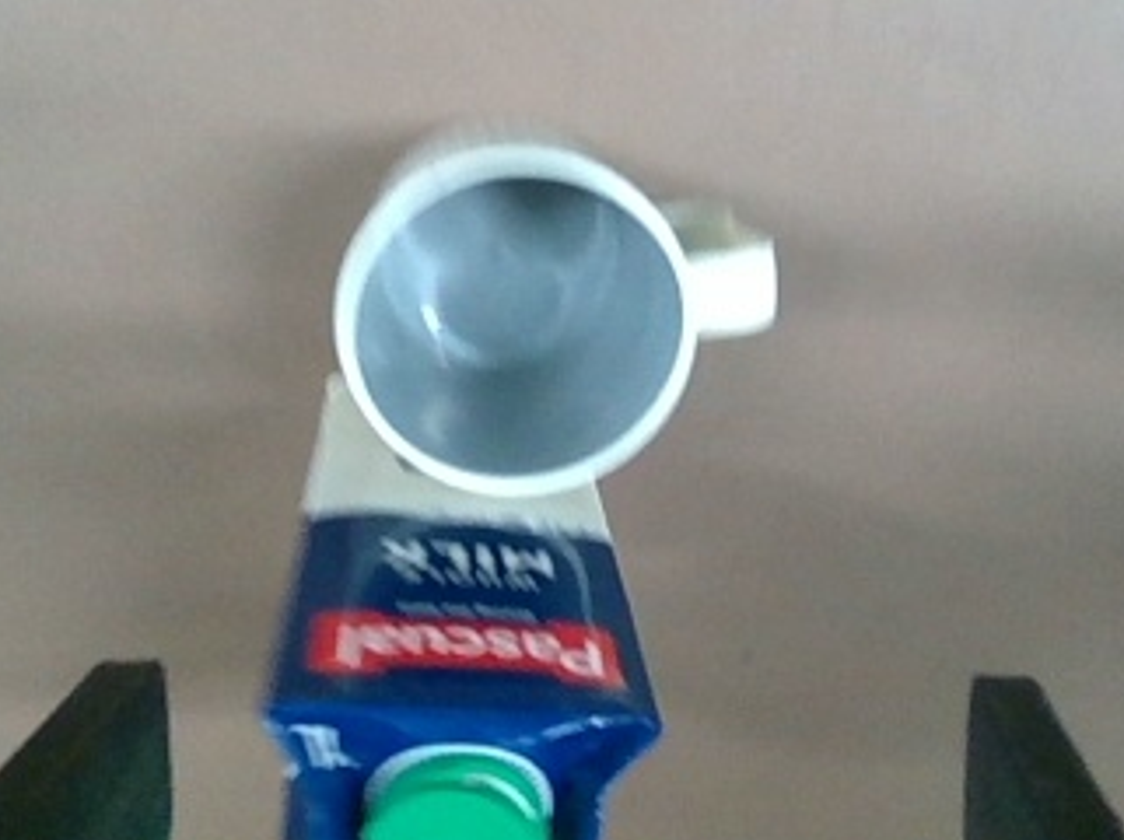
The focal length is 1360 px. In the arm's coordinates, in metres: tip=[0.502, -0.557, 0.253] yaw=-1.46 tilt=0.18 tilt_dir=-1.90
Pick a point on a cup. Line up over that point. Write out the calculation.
Cup: pixel (523, 306)
Where the gripper would land: (484, 309)
Offset right in the image ≈ 0.012 m
Offset up in the image ≈ 0.001 m
Image right, in the arm's axes = (cos(yaw), sin(yaw)) = (cos(-1.46), sin(-1.46)) = (0.111, -0.994)
Image up, in the arm's axes = (-sin(yaw), cos(yaw)) = (0.994, 0.111)
Move = offset right * image right + offset up * image up = 0.012 * (0.111, -0.994) + 0.001 * (0.994, 0.111) = (0.002, -0.012) m
New position = tip + move = (0.502, -0.557) + (0.002, -0.012) = (0.504, -0.569) m
Distance to move = sqrt(0.002^2 + (-0.012)^2) = 0.012 m
Lined up before the move (within 0.02 m)? 0.012 < 0.02, so yes
